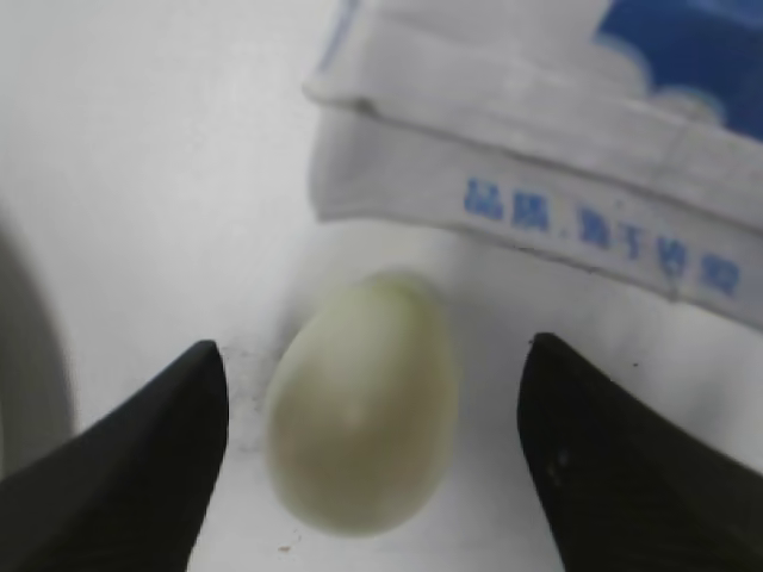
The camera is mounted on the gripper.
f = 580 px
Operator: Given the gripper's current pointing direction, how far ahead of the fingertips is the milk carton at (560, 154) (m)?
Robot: The milk carton at (560, 154): 0.037 meters.
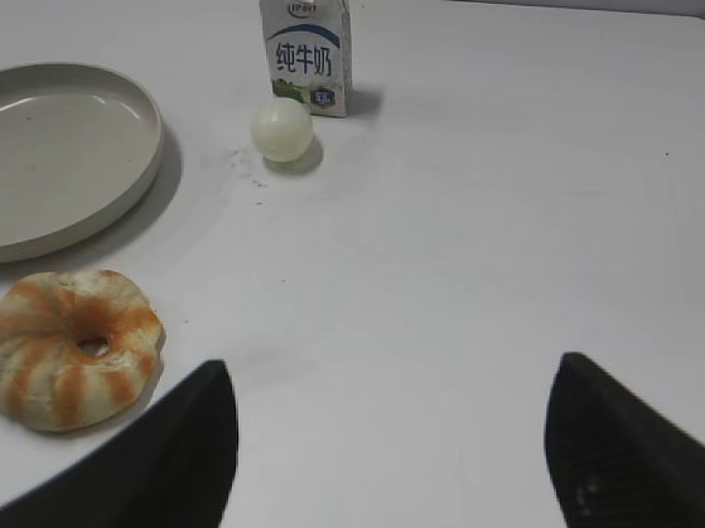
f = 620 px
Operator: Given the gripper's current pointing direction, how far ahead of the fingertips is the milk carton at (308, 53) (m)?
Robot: The milk carton at (308, 53): 0.393 meters.
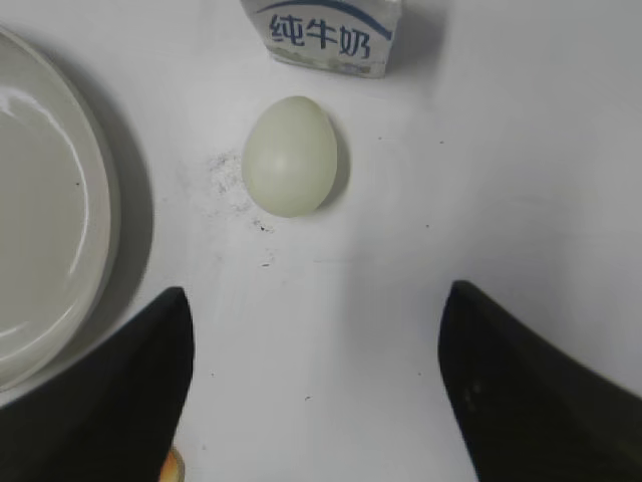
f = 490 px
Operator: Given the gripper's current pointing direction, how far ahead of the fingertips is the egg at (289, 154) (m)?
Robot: The egg at (289, 154): 0.115 meters.
